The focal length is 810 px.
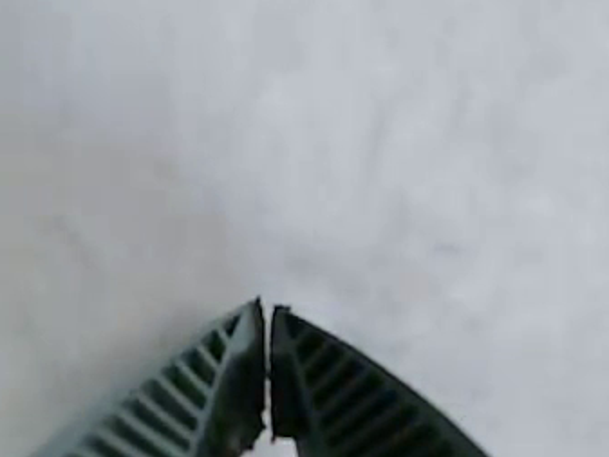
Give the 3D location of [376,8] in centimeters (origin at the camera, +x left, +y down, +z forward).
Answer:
(-1.1, -3.3, 12.1)

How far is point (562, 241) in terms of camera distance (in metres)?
0.125

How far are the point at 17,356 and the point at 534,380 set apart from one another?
82 millimetres

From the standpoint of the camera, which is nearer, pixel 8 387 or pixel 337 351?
pixel 337 351

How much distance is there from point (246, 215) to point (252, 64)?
2.3 centimetres

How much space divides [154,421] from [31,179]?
49mm

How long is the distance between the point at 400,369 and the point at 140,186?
1.96 inches

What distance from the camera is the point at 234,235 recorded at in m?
0.128

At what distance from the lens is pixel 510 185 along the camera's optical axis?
124 mm

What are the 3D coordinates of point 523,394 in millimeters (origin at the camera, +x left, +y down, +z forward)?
(-34, 26, 128)

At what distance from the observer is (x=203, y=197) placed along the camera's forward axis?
0.127 m

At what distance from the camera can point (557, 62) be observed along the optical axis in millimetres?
121

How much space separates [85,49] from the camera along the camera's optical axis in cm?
12.5

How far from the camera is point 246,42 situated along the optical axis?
0.404 feet

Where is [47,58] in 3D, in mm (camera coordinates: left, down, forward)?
(40, -26, 126)

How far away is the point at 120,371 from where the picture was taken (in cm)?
13.2

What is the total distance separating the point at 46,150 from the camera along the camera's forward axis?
0.128 metres

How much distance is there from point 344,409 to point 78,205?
5.4 centimetres

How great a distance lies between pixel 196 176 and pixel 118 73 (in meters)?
0.020
